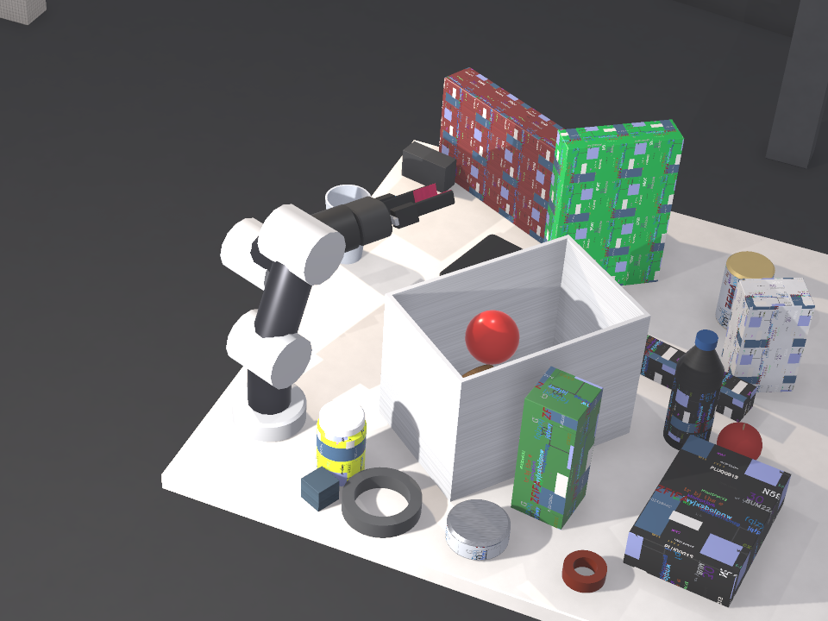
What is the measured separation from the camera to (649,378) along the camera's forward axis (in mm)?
2545

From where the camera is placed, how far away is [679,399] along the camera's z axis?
238.2 centimetres

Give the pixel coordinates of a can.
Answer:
[478, 530]

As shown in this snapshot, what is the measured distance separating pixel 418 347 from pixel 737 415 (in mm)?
514

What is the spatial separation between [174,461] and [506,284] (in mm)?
527

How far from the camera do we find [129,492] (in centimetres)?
340.5

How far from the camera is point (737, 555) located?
2202 millimetres

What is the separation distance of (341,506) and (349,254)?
0.536 m

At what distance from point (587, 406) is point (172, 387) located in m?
1.629

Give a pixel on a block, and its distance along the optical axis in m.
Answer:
(429, 166), 2.864 m

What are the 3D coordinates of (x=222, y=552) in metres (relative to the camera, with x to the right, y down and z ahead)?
(-0.370, 0.466, 3.296)

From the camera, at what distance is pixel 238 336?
2.334 m

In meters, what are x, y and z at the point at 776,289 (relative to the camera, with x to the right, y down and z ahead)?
(0.521, -0.030, 2.458)

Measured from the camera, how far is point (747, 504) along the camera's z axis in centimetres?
227.2

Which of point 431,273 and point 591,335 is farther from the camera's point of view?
point 431,273

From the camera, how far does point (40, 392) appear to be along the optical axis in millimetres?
3611

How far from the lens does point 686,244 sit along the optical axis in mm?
2805

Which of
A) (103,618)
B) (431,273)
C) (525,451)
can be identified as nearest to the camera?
(525,451)
